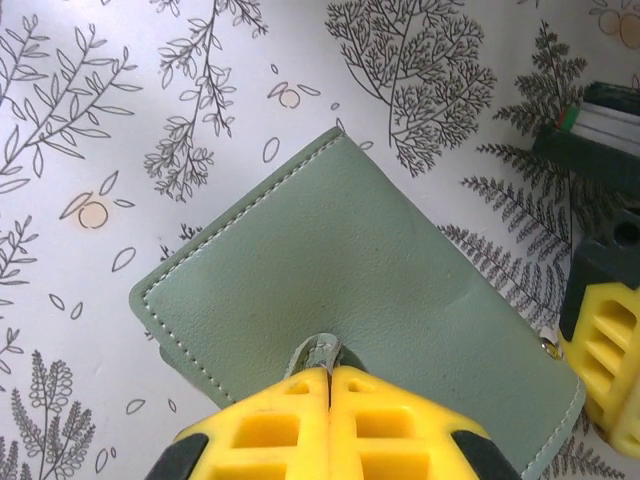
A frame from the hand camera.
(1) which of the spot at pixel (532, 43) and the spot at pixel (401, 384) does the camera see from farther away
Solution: spot at pixel (532, 43)
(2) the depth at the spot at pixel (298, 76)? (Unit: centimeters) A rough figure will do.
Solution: 12
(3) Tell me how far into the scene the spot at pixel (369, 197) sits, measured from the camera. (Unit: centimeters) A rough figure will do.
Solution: 11
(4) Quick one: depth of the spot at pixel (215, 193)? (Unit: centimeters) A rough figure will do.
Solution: 11
